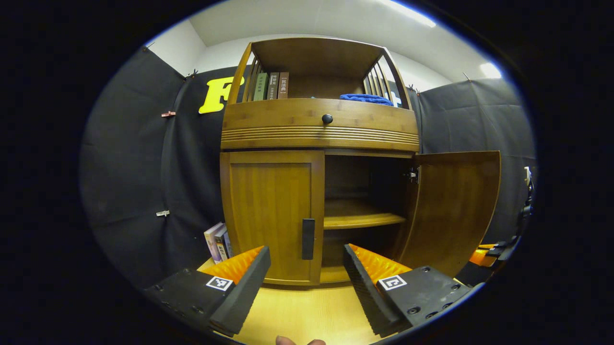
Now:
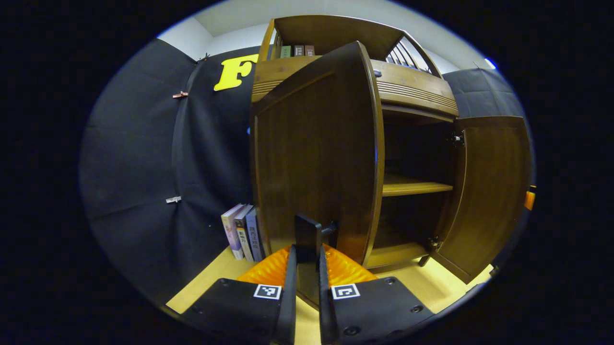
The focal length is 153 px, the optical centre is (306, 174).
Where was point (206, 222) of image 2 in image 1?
[192, 234]
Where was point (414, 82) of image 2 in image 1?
[371, 121]
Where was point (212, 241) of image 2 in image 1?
[197, 251]
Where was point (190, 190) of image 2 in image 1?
[177, 206]
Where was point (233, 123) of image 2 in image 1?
[215, 147]
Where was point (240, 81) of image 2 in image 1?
[222, 105]
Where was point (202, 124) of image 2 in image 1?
[188, 146]
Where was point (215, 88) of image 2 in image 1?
[199, 110]
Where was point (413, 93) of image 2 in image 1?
[367, 134]
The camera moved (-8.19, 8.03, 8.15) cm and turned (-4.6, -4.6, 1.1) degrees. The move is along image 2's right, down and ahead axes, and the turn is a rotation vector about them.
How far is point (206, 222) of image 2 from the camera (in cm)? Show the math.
Match in image 1: (192, 234)
Lens distortion: too large to triangulate
Estimated depth: about 79.9 cm
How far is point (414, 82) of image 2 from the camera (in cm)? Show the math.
Match in image 1: (371, 121)
Lens distortion: too large to triangulate
Estimated depth: about 25.5 cm
